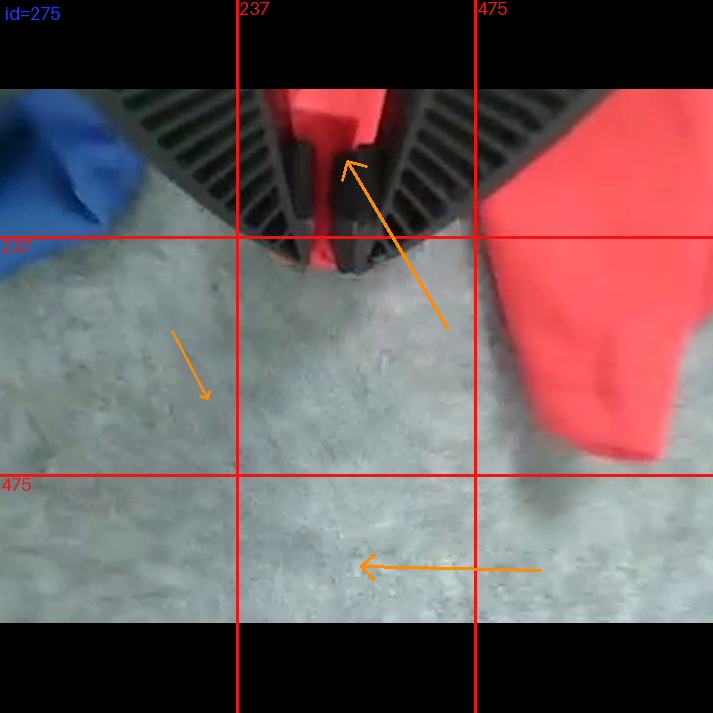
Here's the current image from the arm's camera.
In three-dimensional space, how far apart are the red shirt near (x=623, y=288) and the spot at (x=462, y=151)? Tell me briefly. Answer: ~9.0 centimeters
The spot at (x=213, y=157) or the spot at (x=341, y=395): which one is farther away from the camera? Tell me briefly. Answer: That would be the spot at (x=341, y=395).
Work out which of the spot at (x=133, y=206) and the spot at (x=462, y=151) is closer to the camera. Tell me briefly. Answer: Pretty sure it's the spot at (x=462, y=151).
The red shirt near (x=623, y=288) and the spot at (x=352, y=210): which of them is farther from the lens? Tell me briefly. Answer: The red shirt near (x=623, y=288) is deeper.
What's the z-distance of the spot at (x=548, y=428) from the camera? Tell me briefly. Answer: 20.0 centimeters, roughly.
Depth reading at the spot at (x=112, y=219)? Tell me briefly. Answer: That's 18.9 centimeters.
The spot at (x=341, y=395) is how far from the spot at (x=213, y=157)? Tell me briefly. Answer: Around 9.8 centimeters.
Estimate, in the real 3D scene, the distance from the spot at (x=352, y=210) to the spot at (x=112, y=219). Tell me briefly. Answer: About 8.9 centimeters.
